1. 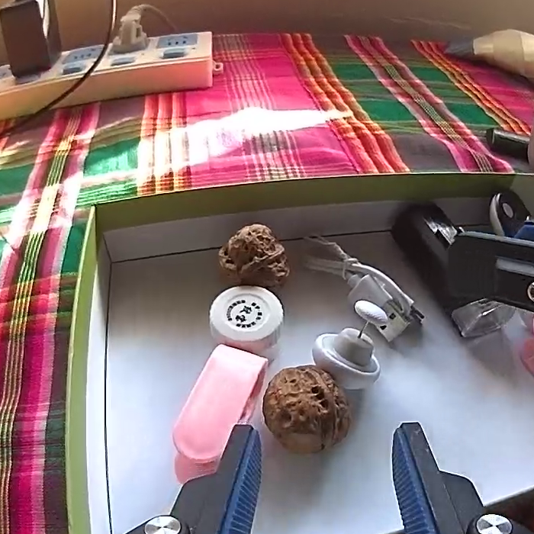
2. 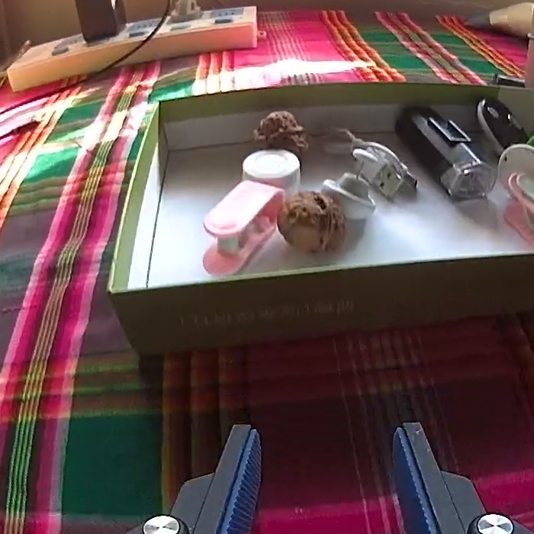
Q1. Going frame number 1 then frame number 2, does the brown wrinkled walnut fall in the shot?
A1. no

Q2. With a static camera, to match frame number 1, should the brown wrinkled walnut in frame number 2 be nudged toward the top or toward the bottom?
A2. toward the bottom

